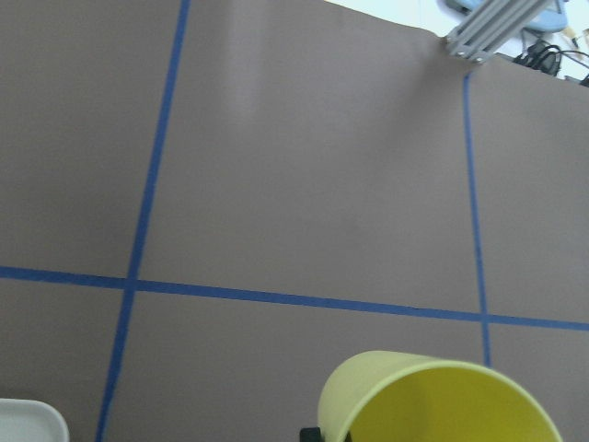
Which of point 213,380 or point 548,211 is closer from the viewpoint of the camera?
point 213,380

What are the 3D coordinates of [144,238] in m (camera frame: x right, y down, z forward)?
(-0.143, 0.014, 0.407)

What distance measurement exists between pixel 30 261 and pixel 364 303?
324 mm

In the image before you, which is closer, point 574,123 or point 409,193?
point 409,193

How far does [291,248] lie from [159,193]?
0.145 metres

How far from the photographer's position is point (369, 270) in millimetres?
478

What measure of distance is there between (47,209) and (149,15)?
0.811 feet

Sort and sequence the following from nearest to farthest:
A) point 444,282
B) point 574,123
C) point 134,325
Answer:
point 134,325 → point 444,282 → point 574,123

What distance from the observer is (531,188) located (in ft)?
1.981

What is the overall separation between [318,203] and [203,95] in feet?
0.574

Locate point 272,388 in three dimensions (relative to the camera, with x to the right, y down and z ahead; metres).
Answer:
(-0.021, 0.157, 0.407)

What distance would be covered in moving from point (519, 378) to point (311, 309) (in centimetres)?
27.2

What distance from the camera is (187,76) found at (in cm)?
47.3

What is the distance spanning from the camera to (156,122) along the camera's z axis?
44.6 centimetres

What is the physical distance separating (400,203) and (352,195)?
0.066m

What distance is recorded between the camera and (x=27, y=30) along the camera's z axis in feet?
1.402

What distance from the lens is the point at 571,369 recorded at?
0.533 metres

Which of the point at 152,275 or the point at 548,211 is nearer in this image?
the point at 152,275

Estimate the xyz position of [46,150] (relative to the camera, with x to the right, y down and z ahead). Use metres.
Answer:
(-0.233, -0.068, 0.401)

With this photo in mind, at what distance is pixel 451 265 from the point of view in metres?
0.518

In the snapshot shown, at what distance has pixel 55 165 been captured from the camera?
39.9cm

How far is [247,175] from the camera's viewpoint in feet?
1.516

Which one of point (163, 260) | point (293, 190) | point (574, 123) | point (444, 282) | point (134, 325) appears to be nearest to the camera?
point (134, 325)
